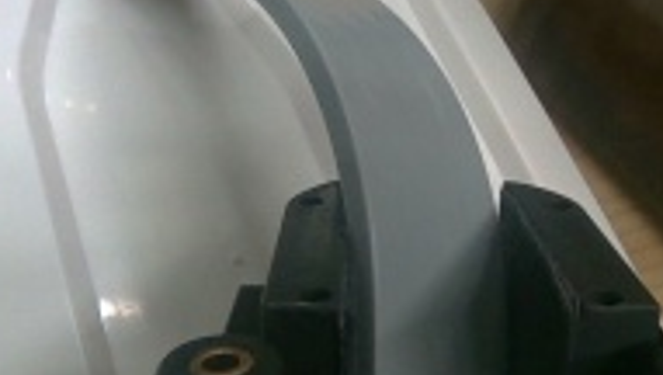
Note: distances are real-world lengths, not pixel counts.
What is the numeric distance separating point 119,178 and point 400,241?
0.105 m

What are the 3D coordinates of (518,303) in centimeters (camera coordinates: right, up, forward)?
(2.3, -1.5, 9.3)

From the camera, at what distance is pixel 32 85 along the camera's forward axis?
0.188 metres

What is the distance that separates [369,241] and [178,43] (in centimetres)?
13.4

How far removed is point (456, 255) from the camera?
0.314 feet

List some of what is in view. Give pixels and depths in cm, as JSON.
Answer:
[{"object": "handle", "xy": [404, 185], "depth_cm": 9.6}]

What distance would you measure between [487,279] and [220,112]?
11.6 cm

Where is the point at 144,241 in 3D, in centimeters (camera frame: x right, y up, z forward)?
(-4.2, -1.2, 17.1)

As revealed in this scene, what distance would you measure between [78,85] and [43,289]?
58 mm

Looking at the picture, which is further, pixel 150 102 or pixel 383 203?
pixel 150 102

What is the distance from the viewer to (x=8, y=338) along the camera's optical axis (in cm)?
14.5

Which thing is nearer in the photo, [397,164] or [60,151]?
[397,164]

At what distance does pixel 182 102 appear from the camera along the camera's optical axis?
7.71 inches

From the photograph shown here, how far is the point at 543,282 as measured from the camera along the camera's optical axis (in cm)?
8.4

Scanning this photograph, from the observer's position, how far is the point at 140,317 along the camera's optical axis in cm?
15.9

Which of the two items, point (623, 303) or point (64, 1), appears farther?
point (64, 1)

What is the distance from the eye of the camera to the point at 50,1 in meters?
0.204

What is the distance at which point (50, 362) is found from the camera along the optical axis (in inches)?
5.64
